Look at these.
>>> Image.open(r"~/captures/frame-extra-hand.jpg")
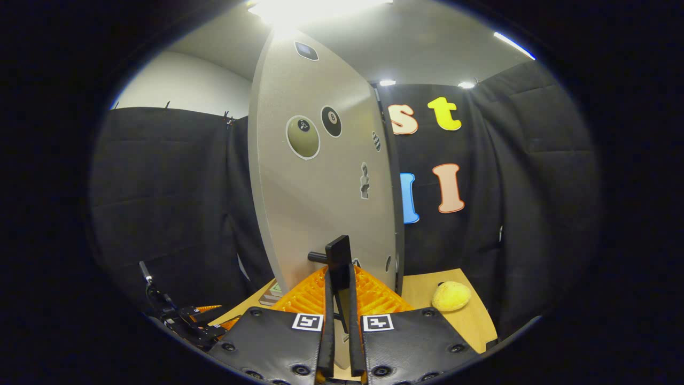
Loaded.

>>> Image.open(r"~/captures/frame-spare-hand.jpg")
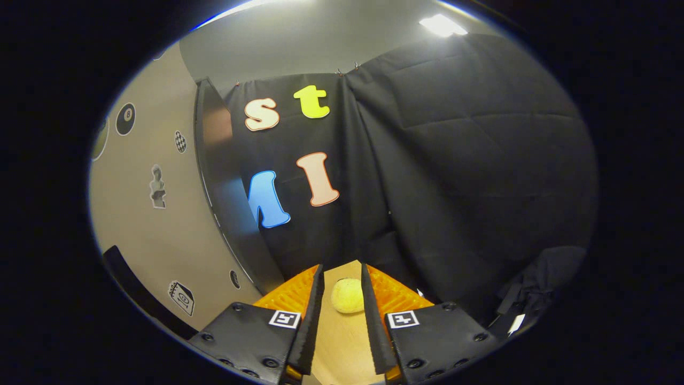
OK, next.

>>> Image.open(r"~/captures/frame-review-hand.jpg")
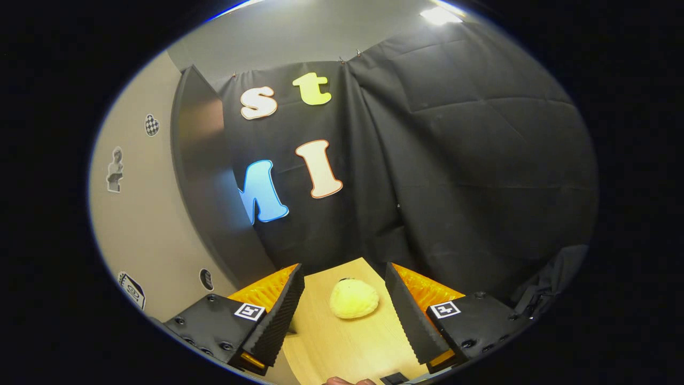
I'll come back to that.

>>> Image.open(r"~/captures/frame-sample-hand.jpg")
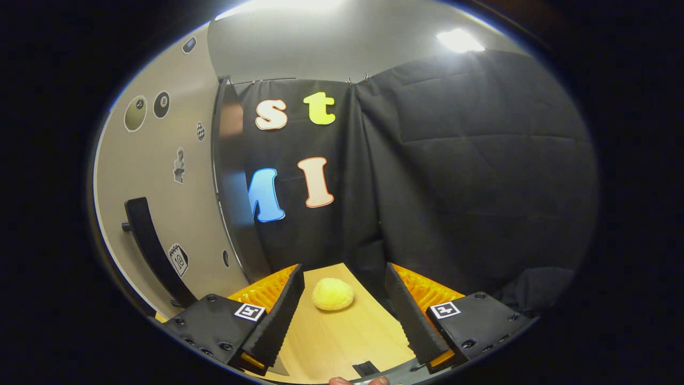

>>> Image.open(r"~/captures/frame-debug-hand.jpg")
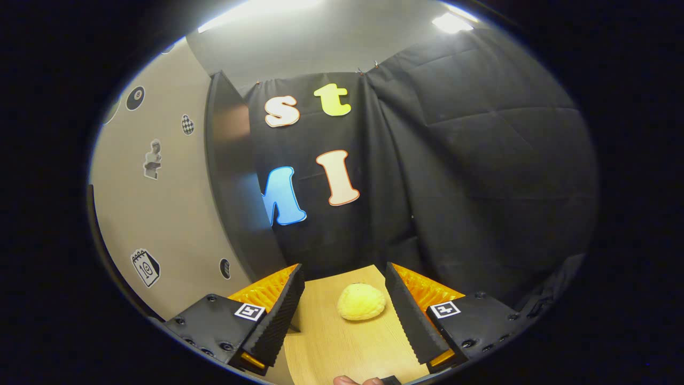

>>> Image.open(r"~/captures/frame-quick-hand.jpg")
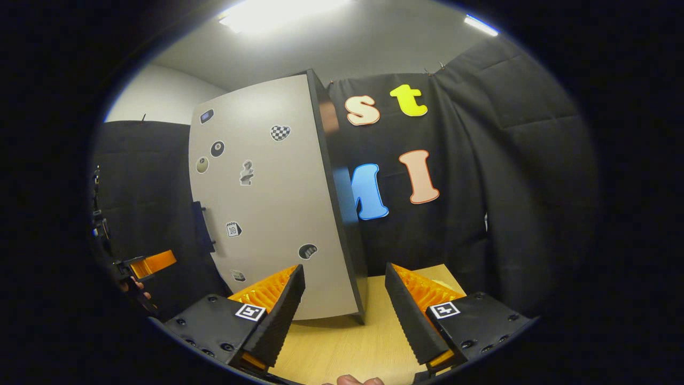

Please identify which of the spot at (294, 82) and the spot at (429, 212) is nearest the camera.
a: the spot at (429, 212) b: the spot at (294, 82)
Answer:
b
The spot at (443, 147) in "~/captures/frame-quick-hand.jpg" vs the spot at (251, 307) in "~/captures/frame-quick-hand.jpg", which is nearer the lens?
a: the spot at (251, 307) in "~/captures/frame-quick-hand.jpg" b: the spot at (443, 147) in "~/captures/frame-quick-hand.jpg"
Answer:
a
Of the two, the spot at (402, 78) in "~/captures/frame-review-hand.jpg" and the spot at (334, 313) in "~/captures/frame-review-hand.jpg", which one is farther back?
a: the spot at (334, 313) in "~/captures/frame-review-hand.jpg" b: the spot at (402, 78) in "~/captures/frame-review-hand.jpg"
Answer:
b
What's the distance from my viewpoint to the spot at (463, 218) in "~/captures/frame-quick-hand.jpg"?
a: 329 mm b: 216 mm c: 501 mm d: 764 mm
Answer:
d
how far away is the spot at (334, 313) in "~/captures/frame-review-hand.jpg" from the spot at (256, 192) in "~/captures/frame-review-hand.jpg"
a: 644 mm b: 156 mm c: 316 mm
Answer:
a
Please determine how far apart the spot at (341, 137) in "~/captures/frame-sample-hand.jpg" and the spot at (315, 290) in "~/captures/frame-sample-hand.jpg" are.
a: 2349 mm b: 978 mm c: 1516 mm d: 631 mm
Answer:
b
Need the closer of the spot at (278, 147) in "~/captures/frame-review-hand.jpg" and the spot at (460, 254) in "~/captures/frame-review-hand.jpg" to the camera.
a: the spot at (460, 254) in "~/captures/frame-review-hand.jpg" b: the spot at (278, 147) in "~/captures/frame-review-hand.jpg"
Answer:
a
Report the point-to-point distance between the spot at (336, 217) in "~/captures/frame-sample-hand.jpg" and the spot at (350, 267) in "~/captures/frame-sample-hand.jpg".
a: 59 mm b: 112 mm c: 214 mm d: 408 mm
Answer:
d
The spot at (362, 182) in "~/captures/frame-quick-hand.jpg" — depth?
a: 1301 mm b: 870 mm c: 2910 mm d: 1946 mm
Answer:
b
